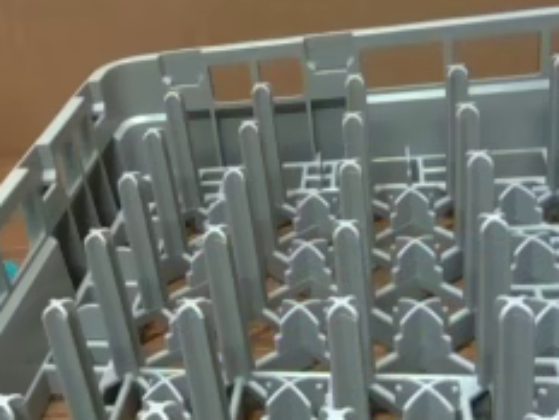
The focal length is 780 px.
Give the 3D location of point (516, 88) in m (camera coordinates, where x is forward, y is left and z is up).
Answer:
(0.449, -0.122, 0.065)

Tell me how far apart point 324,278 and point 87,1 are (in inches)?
12.18

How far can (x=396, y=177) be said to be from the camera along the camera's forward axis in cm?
48.7

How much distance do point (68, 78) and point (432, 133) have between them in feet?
0.98

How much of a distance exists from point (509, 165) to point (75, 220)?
241mm

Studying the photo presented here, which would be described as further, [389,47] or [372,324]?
[389,47]

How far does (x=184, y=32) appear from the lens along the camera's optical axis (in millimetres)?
591

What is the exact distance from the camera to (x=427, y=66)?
1.709 ft

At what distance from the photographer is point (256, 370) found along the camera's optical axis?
36.9 centimetres

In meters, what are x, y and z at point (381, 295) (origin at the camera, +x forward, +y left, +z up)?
(0.398, -0.047, -0.041)

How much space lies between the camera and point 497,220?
1.014 feet

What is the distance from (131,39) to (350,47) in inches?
7.83

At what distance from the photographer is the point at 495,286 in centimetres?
32.2

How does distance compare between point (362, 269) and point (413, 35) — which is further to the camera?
point (413, 35)

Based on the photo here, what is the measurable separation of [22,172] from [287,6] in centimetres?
27.8

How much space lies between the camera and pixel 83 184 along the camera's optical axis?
1.377 feet

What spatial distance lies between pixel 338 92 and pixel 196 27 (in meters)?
0.15

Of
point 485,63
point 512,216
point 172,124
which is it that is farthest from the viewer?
point 485,63

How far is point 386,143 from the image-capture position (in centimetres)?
48.4

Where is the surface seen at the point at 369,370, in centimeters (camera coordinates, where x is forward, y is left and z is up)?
(34.3, -3.5, -6.7)

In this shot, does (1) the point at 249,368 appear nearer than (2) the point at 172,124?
Yes

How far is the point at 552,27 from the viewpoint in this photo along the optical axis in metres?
0.48

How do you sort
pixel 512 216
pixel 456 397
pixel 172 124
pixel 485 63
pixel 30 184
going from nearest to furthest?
pixel 456 397 → pixel 30 184 → pixel 512 216 → pixel 172 124 → pixel 485 63
